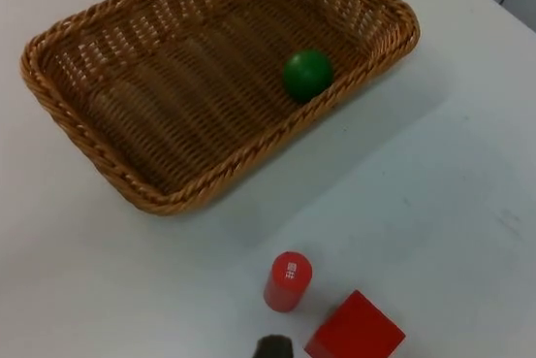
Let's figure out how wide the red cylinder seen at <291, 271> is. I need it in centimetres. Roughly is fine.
roughly 3 centimetres

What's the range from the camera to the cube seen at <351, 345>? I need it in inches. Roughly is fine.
roughly 16 inches

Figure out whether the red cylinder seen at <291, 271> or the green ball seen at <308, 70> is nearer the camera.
the red cylinder

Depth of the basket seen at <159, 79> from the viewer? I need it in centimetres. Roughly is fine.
roughly 53 centimetres

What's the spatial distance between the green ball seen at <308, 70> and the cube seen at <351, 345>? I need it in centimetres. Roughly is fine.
roughly 23 centimetres

